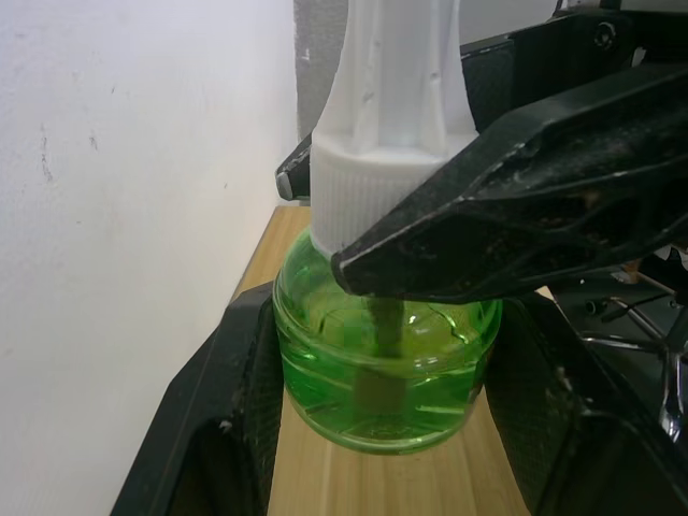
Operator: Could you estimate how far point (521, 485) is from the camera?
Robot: Approximately 7.0 centimetres.
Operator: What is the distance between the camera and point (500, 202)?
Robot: Approximately 5.2 centimetres.
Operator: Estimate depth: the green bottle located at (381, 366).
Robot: Approximately 6.6 centimetres.
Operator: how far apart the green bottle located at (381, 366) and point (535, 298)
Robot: Approximately 3.1 centimetres.
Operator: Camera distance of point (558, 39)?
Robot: Approximately 9.2 centimetres.
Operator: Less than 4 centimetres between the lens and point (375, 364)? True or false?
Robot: False.
